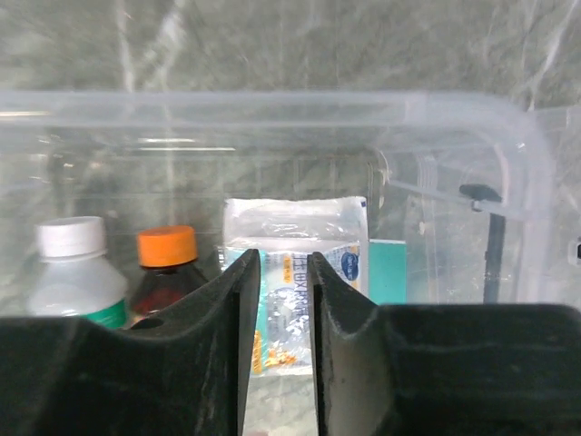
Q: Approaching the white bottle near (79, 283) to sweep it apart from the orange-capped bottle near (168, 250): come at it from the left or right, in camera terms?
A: right
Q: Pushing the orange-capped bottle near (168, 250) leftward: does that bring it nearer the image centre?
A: no
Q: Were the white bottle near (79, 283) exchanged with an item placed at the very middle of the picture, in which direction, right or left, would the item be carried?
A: left
